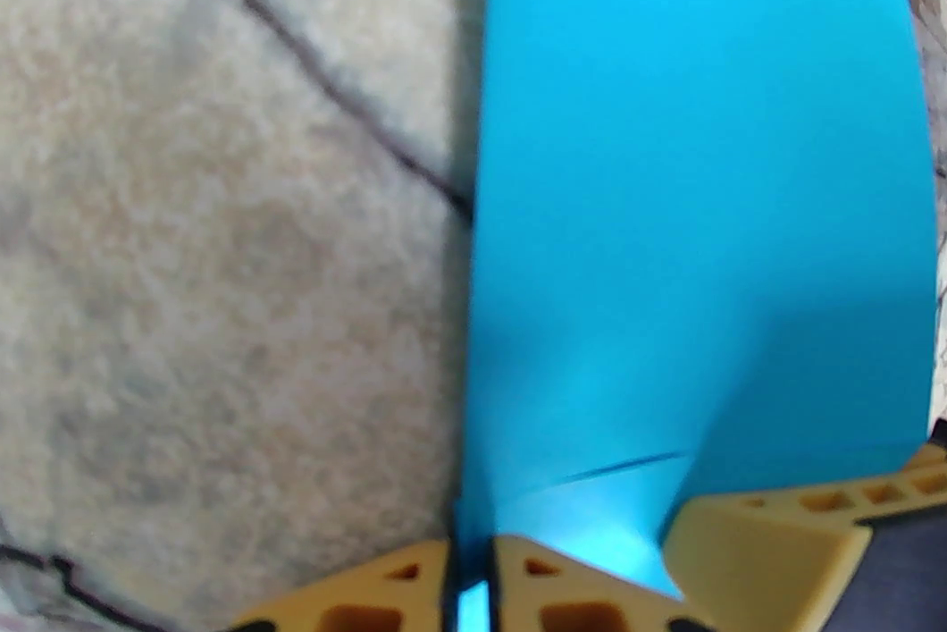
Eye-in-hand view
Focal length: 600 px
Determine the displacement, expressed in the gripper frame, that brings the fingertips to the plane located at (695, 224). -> Reaching the plane located at (695, 224) means the fingers travel 4.2 centimetres to the right, 4.6 centimetres up and 2.2 centimetres forward.
